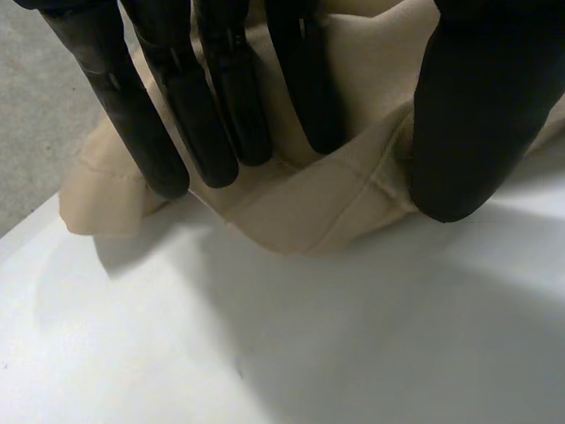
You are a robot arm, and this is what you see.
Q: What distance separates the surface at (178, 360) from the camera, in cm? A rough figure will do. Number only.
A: 13
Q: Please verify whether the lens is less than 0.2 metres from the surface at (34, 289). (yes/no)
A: No.
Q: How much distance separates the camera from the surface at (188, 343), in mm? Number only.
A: 135
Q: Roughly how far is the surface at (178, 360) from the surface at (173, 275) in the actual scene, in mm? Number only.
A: 49
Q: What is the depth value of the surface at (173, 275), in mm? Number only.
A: 174
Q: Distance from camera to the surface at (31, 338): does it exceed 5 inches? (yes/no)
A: Yes.
